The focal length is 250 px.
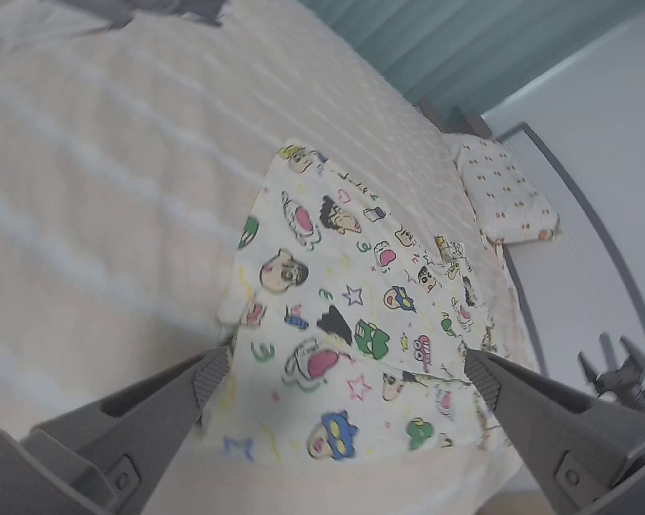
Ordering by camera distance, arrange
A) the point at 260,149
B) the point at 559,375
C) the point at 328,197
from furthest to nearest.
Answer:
the point at 559,375 > the point at 328,197 > the point at 260,149

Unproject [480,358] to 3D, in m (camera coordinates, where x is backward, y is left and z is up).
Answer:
(-0.081, -0.058, -0.039)

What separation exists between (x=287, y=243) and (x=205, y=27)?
39.6 cm

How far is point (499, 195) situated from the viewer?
868 millimetres

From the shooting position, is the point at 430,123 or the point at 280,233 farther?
the point at 430,123

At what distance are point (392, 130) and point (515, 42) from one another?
1286 mm

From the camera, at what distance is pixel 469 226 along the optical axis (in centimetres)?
73.9

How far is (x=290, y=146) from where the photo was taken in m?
0.296

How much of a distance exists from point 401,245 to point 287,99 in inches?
11.61

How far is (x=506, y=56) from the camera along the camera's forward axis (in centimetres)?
97.8

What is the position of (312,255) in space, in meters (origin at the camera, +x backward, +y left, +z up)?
(-0.259, 0.010, 0.002)

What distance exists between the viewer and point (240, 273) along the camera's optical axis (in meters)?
0.200

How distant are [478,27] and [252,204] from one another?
1.596m

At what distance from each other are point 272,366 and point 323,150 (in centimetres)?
30.3

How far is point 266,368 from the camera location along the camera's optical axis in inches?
6.60

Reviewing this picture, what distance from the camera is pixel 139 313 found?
146 millimetres

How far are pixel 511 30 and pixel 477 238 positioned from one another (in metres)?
1.311

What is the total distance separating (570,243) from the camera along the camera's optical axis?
748mm

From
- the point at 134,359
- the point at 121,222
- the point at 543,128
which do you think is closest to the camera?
the point at 134,359

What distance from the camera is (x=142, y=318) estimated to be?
0.147 m

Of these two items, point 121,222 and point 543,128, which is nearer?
point 121,222

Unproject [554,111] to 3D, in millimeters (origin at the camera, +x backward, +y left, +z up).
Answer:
(-918, -1296, 796)

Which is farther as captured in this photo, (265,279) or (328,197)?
(328,197)
